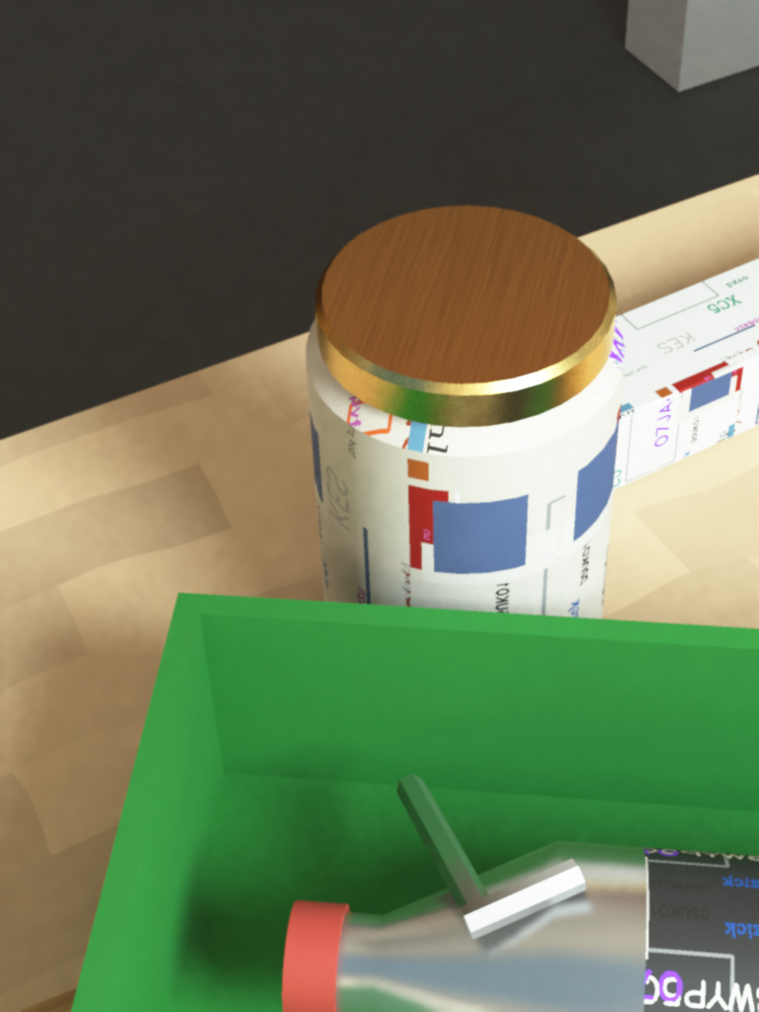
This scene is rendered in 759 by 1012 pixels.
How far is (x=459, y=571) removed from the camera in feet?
1.63

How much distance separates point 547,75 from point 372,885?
6.310 feet

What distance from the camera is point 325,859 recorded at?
1.705ft

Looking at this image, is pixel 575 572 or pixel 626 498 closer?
pixel 575 572

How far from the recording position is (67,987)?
49.7cm

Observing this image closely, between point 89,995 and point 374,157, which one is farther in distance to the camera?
point 374,157

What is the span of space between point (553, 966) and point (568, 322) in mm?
165

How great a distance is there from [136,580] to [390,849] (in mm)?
141

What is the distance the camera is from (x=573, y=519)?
498 mm

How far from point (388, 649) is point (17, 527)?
0.19 metres

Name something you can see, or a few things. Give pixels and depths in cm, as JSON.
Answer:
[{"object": "hex key", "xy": [468, 885], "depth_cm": 43.3}]

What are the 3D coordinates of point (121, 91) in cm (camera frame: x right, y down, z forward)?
(-33.2, -53.2, 230.9)

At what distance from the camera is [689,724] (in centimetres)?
50.2

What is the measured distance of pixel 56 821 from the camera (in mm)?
536

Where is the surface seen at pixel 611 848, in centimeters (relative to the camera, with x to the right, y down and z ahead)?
(5.8, 8.5, 44.8)

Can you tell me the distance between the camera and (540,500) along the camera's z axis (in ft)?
1.59

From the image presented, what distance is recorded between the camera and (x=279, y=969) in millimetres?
495

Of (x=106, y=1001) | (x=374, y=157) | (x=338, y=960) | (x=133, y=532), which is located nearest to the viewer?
(x=106, y=1001)
